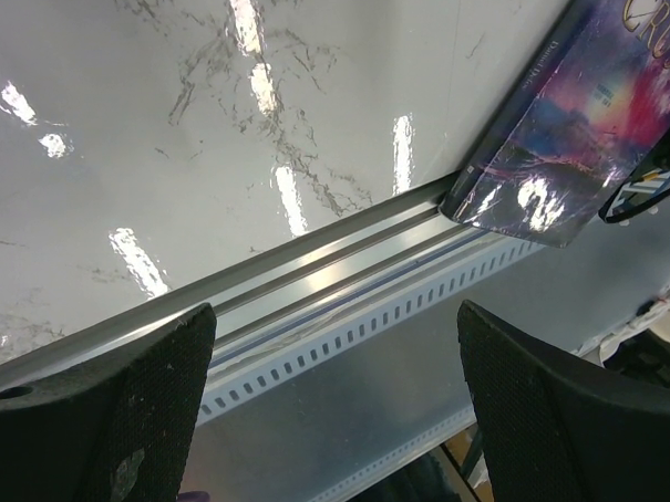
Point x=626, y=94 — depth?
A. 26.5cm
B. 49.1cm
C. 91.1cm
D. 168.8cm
A

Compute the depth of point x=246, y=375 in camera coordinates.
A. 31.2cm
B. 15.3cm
A

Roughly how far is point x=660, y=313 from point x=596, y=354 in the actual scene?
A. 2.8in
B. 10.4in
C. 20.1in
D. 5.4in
D

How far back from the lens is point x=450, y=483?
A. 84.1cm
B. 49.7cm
A

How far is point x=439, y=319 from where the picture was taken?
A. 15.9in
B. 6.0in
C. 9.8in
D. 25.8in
A

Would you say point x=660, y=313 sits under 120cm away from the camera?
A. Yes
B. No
A

